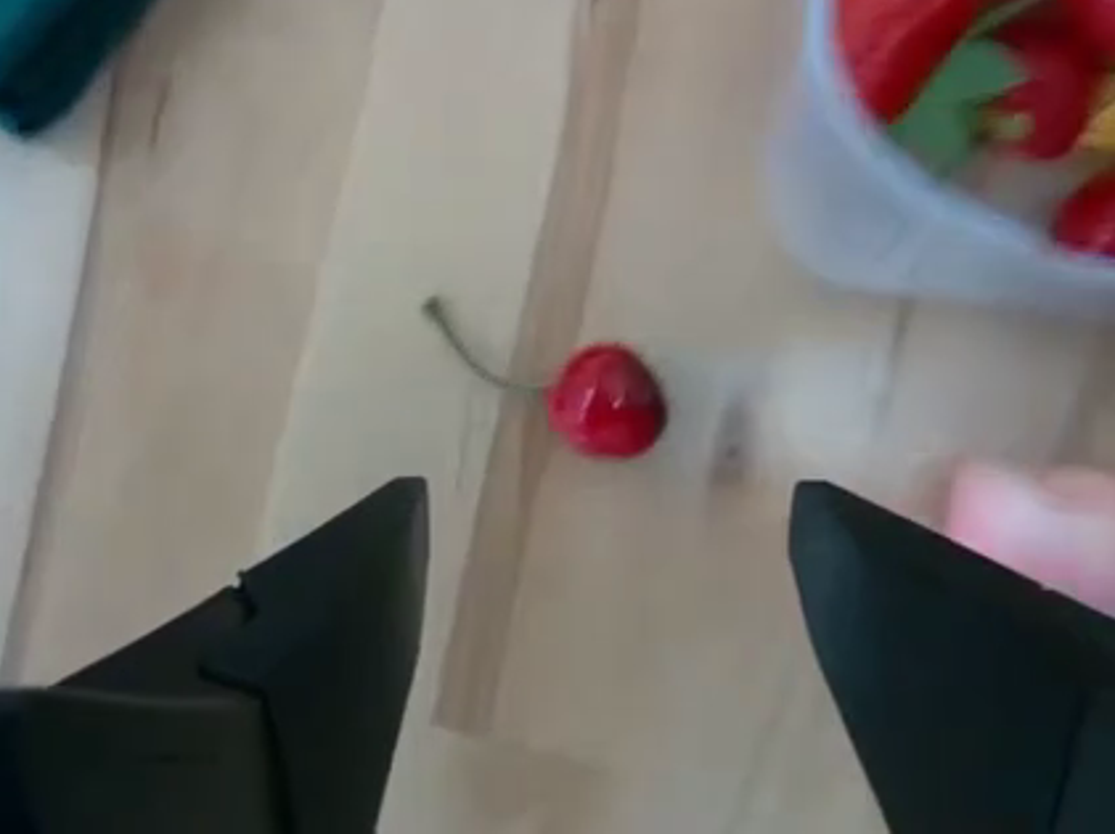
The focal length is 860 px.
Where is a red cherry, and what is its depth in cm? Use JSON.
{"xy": [607, 406], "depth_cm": 16.4}
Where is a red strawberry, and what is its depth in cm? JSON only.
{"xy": [907, 1], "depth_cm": 14.9}
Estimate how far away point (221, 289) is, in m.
0.187
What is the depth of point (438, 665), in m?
0.176
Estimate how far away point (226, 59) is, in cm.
19.1
